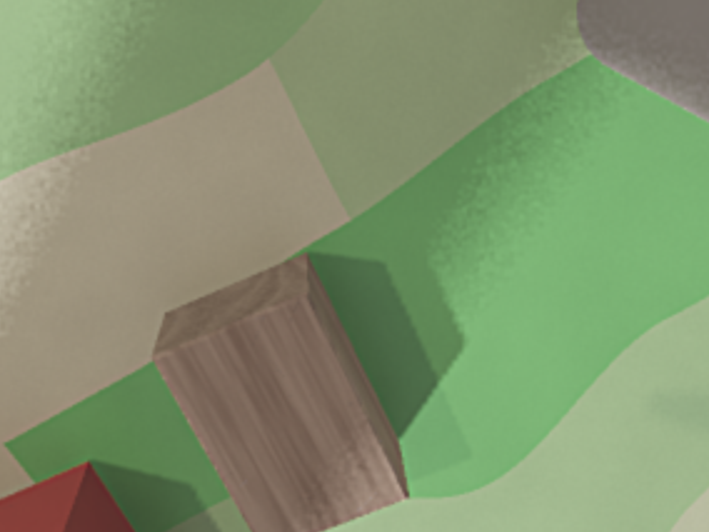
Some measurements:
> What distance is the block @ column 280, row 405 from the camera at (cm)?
17.5 cm.
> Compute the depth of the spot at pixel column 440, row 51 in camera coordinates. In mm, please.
Its depth is about 173 mm.
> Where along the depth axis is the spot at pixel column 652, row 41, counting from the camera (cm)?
Its depth is about 13.6 cm.
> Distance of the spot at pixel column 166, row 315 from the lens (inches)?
Somewhere near 7.4 in.
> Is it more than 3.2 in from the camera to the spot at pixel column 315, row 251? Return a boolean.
True
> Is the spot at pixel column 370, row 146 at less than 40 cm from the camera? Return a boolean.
True
